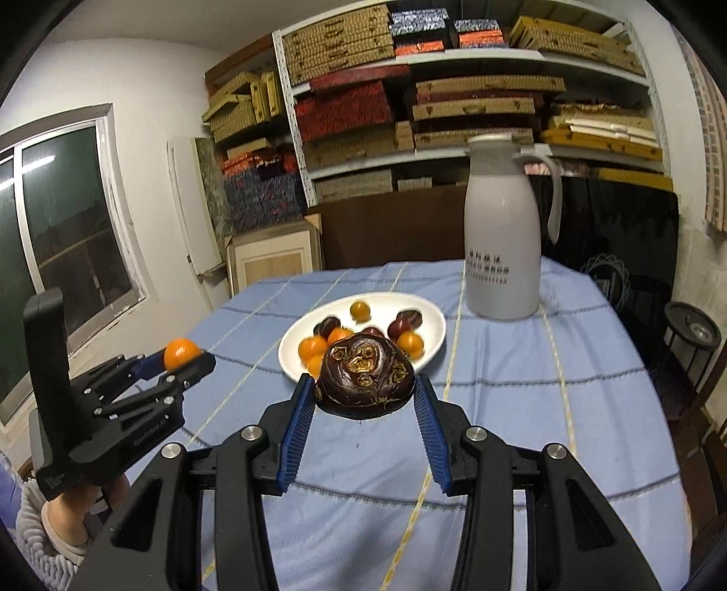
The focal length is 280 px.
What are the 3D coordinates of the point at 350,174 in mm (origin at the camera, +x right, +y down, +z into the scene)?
(-72, -653, 1238)

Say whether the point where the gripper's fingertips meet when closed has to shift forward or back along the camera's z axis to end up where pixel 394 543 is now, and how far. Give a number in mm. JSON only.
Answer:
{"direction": "forward", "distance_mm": 45}

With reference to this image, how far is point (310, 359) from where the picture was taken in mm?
390

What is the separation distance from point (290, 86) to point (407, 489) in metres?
1.573

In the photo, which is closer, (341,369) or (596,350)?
(341,369)

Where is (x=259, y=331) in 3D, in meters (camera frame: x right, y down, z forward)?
(-0.225, 0.045, 0.563)

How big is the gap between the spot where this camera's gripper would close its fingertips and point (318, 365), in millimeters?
245

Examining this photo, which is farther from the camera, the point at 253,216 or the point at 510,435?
the point at 253,216

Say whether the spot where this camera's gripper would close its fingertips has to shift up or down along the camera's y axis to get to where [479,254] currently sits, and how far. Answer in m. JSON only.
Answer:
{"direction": "up", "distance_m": 0.124}

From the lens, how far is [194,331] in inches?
24.24

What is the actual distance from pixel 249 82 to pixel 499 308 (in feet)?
5.583

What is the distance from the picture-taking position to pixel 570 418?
23.2 cm

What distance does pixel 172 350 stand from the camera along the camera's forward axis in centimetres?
18.6

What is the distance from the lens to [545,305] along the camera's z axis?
1.429 ft

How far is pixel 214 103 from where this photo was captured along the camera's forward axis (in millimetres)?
1169

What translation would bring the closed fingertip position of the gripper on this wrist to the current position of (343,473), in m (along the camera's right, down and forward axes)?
(-0.024, 0.131, 0.123)

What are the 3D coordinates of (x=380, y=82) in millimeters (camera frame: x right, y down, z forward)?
(63, -932, 869)

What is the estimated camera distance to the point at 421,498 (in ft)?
0.693

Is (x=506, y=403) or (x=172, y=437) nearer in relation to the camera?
(x=506, y=403)

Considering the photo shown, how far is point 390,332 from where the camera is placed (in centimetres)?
40.8

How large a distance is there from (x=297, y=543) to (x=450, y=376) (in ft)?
0.892

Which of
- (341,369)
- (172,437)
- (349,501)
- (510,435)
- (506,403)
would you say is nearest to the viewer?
(341,369)

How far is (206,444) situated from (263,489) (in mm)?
331

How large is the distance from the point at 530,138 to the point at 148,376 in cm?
136.7

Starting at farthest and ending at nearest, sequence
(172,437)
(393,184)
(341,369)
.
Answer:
(393,184) → (172,437) → (341,369)

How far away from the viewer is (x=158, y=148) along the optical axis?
1.023 metres

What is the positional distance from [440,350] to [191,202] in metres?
1.568
